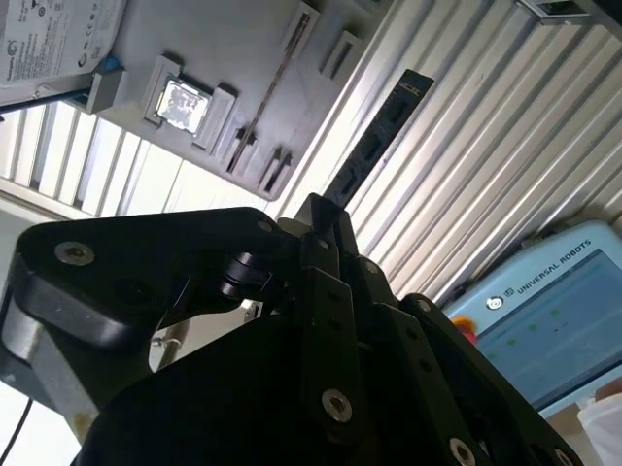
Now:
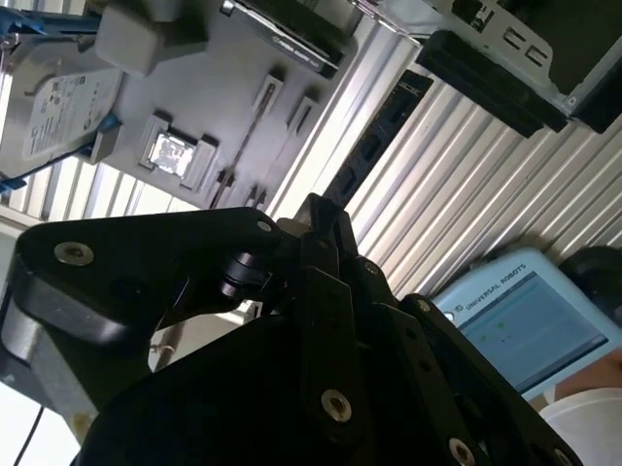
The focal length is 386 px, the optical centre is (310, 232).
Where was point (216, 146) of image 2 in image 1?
[235, 96]
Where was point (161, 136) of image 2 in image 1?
[171, 83]
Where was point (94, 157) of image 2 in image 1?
[91, 105]
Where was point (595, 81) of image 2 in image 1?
out of view
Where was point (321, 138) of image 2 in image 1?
[357, 90]
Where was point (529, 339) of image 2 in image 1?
[584, 329]
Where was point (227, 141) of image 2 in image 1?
[248, 91]
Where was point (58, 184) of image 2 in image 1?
[51, 143]
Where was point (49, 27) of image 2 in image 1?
out of view
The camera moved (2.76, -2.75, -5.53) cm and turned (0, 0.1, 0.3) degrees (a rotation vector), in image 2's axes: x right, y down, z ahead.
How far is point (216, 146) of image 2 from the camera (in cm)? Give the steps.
In image 1: (235, 96)
Lens distortion: small
Corrected for the turn = (235, 96) rotated by (0, -0.1, -0.3) degrees = (234, 96)
Shift in y = 96 - 146 = -50 px
Pixels from centre = 96 - 232 = -136 px
Depth = (focal length × move down - pixels from centre × move ahead) / shift = (386 × (-2.75) - (-136) × (-5.53)) / (-50) = (-1061.5 - 752.08) / (-50) = -1813.58 / (-50) = 36.3 cm
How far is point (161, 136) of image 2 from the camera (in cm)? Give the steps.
In image 1: (171, 83)
Lens distortion: small
Corrected for the turn = (171, 83) rotated by (0, -0.1, -0.3) degrees = (169, 84)
Shift in y = 84 - 136 = -52 px
Pixels from centre = 84 - 232 = -148 px
Depth = (focal length × move down - pixels from centre × move ahead) / shift = (386 × (-2.75) - (-148) × (-5.53)) / (-52) = (-1061.5 - 818.44) / (-52) = -1879.94 / (-52) = 36.2 cm
